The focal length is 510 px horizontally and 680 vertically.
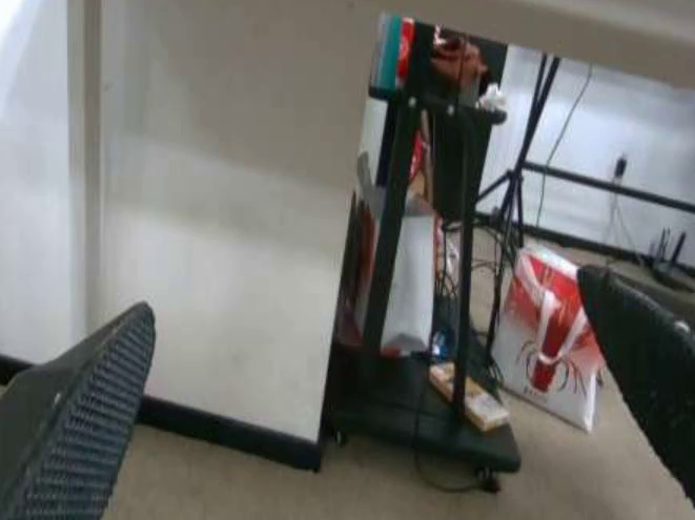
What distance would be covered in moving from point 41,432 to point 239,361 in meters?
0.89

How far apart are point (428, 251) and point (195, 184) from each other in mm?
527

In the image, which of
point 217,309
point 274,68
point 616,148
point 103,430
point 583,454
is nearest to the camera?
point 103,430

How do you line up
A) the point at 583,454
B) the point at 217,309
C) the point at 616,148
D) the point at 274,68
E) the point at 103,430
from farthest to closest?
the point at 616,148 > the point at 583,454 > the point at 217,309 > the point at 274,68 > the point at 103,430

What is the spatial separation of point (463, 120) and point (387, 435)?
484mm

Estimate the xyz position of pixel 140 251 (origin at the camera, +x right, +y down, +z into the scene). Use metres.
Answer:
(-0.370, -0.010, 0.898)

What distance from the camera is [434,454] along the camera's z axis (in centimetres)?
103.6

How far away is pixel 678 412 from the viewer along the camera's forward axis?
0.09 meters

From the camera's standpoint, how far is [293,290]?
90.6 centimetres

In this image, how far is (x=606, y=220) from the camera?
114.20 inches

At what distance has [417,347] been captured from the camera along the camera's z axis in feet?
3.92

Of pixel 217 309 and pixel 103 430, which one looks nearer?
pixel 103 430

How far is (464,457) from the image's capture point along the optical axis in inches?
40.78

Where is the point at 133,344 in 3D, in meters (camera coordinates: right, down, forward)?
(-0.042, 0.013, 0.098)

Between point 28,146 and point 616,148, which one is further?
point 616,148

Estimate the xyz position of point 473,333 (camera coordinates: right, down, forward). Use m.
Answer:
(0.364, 0.162, 1.493)

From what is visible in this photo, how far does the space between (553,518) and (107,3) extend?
1.09m

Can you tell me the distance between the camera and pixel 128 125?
2.772ft

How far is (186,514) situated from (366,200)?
1.999 ft

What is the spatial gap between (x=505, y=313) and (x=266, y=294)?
75.5cm

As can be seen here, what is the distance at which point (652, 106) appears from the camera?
9.166 feet

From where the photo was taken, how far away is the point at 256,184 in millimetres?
862

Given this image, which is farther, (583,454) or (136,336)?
(583,454)
